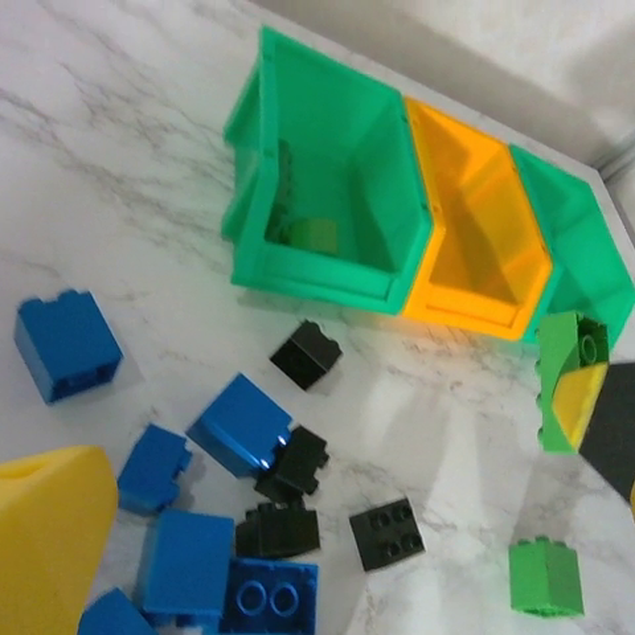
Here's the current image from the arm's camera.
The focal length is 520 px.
(1) Must the jaws be moved left so they line up with the green brick located at [545, 565]?
Solution: No
(2) Is the green brick located at [545, 565] beyond where the jaws end up after a 6 centimetres advance along their pointing direction?
Solution: Yes
(3) Do I correct left or right to get aligned with the blue brick located at [66, 343]?
Solution: Left
(4) So is the yellow-orange bin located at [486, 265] left of the fingers, or right of them?
Solution: Right
(5) How much approach distance remains between the fingertips and the yellow-orange bin? In cm, please.
Solution: 35.5 centimetres
(6) Along the direction of approach, how far does the blue brick located at [66, 343] lie ahead of the tips? In cm, please.
Solution: 12.5 centimetres
